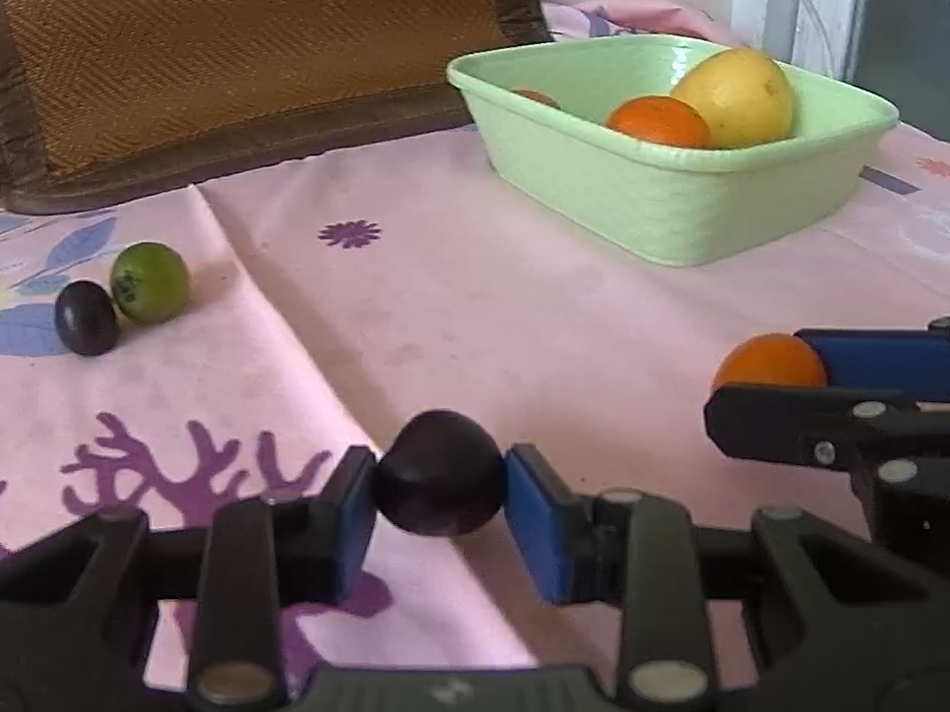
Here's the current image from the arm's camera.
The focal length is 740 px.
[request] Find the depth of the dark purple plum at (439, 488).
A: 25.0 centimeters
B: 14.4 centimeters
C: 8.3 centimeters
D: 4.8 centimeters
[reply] B: 14.4 centimeters
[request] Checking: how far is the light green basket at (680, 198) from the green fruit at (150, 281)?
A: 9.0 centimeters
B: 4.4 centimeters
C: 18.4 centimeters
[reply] C: 18.4 centimeters
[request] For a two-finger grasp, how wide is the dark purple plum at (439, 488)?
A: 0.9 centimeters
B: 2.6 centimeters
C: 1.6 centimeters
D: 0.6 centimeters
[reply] B: 2.6 centimeters
